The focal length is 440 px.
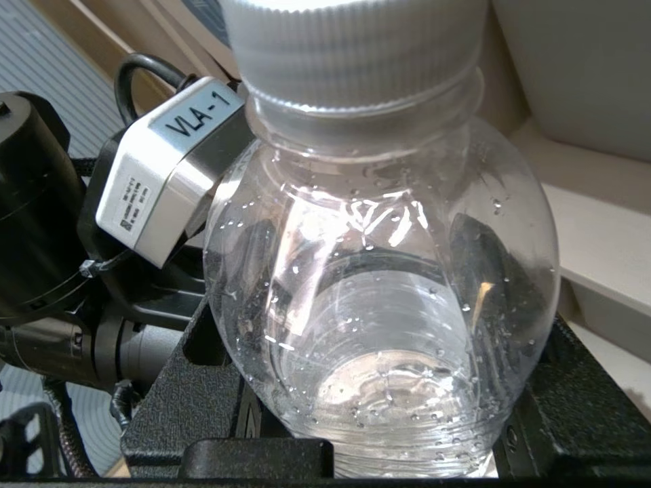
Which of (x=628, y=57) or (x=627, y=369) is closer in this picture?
(x=628, y=57)

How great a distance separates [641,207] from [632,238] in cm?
2.7

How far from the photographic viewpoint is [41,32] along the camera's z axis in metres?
0.630

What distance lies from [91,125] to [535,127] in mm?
637

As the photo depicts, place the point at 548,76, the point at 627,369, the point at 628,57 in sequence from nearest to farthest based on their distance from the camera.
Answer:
the point at 628,57 → the point at 548,76 → the point at 627,369

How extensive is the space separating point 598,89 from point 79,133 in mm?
697

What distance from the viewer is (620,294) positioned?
30.6 cm

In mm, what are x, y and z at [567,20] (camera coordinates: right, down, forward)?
(166, -153, 301)

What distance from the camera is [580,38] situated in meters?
0.306

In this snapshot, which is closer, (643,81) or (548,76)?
(643,81)

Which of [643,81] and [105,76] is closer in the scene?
[643,81]

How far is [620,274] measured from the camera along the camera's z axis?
0.309m

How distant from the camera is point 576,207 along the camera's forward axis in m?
0.353

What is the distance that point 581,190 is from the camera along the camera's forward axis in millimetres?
359

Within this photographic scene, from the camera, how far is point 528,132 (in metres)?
0.417

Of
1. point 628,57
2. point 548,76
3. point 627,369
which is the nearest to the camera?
point 628,57

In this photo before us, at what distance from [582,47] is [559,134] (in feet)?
0.319

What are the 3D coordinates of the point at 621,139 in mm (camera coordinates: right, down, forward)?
(237, -84, 353)

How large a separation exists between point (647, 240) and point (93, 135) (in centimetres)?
73.4

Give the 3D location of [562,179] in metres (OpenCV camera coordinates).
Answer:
(0.200, -0.055, 0.374)

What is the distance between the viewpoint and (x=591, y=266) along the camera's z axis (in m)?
0.323

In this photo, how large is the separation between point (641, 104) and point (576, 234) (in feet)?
0.332

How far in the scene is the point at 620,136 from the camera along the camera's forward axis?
1.152 ft
